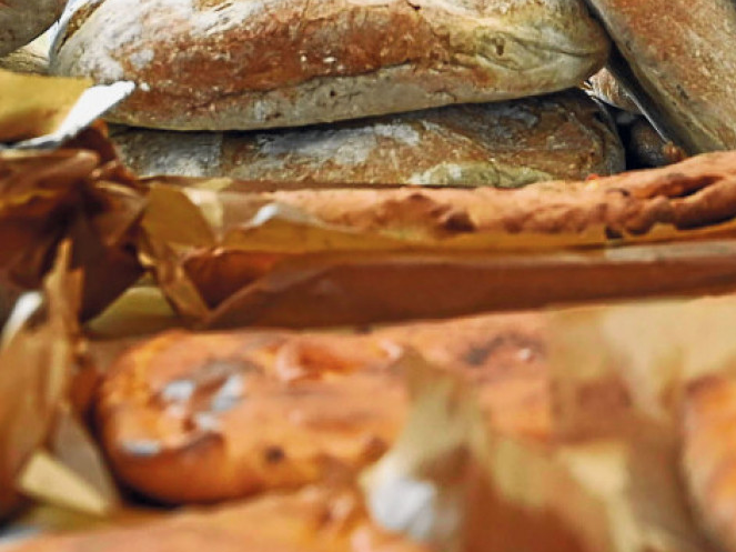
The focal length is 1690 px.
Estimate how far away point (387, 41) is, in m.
1.130
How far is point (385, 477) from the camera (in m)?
0.601
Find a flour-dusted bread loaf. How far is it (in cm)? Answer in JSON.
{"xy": [328, 22], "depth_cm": 112.1}
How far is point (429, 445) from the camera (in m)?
0.593
